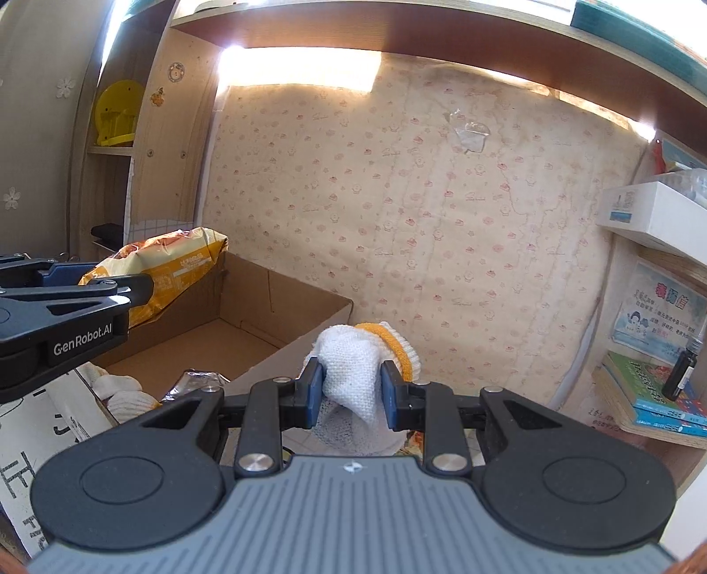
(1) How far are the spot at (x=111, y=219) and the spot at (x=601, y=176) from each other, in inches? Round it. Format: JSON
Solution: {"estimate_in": 31}
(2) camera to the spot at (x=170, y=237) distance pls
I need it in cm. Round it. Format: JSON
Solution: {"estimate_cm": 20}
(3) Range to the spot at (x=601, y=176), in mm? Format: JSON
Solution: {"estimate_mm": 273}
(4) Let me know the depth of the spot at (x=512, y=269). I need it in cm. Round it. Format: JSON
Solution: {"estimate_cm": 34}
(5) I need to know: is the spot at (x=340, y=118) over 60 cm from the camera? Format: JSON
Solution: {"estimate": false}
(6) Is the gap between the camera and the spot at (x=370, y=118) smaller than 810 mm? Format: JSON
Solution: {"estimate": true}
